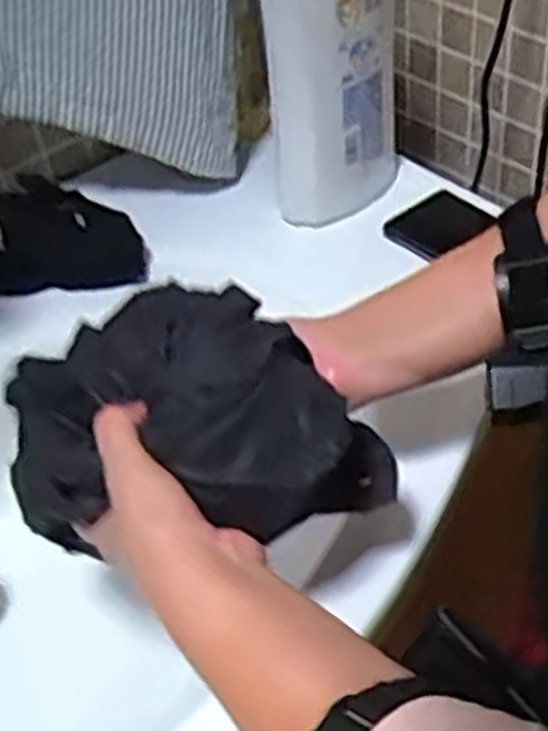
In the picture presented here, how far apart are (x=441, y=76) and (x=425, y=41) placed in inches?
1.41

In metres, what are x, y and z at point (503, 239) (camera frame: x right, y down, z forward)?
(0.121, -0.065, 0.509)

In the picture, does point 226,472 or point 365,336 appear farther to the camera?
point 365,336

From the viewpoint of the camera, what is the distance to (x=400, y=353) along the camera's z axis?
1.774 ft

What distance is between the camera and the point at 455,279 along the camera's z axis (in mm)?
532

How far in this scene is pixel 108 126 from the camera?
827mm

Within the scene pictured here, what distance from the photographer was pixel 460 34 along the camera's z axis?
974 mm

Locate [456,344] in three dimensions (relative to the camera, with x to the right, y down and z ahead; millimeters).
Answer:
(100, -11, 527)

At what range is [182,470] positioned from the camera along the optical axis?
442mm

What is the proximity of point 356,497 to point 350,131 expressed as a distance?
375mm

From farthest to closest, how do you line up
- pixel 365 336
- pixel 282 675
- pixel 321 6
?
pixel 321 6, pixel 365 336, pixel 282 675

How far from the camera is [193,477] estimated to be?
1.450 feet

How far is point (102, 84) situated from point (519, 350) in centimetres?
45.7

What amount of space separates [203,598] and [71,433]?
14.6 cm

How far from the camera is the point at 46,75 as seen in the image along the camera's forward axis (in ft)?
2.64

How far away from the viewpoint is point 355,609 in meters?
0.54

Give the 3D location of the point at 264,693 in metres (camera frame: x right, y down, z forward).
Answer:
(-0.004, 0.124, 0.353)

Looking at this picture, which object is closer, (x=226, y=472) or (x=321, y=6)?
(x=226, y=472)

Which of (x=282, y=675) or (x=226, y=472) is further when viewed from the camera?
(x=226, y=472)

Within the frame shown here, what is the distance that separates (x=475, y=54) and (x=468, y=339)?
49.0cm

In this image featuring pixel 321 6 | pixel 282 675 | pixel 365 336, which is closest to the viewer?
pixel 282 675

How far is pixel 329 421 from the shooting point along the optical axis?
46.6 centimetres

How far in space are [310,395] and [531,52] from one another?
1.831 ft
